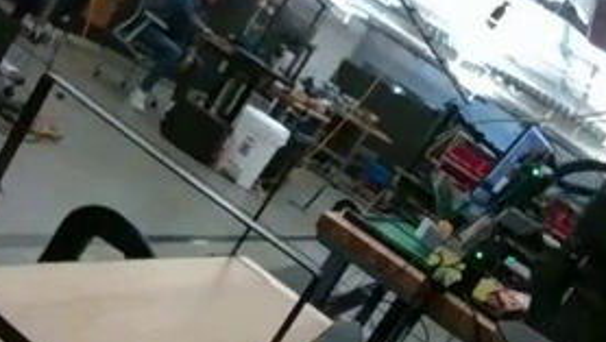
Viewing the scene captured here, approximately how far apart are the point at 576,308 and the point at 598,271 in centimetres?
3.2

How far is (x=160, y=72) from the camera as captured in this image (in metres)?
4.774

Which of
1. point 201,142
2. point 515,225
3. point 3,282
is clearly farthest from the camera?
point 201,142

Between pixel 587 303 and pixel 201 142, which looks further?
pixel 201 142

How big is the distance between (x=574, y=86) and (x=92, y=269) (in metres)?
4.370

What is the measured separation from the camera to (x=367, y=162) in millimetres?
4495

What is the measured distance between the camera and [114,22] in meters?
4.761

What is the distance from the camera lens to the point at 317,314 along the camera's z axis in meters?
0.777

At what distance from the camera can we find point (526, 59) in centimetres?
455.4

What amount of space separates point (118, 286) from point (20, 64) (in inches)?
162.09

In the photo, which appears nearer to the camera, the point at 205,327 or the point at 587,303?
the point at 587,303

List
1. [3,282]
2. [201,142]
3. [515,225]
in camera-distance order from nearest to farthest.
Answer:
[3,282], [515,225], [201,142]

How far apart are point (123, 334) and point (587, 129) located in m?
4.380

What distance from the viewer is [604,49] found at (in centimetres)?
440.0

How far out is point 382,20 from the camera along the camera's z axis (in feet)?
15.621

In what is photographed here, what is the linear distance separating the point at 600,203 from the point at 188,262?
39.4cm

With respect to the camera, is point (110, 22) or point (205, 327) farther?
point (110, 22)

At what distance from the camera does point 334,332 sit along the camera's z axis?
10.0 centimetres

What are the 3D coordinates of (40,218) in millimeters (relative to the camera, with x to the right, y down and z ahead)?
(-1113, 212, 3127)

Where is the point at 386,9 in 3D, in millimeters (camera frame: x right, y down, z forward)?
(567, -1062, 4758)

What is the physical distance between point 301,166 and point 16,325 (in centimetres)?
407.0

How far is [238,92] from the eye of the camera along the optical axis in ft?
15.675

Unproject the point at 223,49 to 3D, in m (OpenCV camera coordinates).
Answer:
(-0.504, -0.786, 4.768)
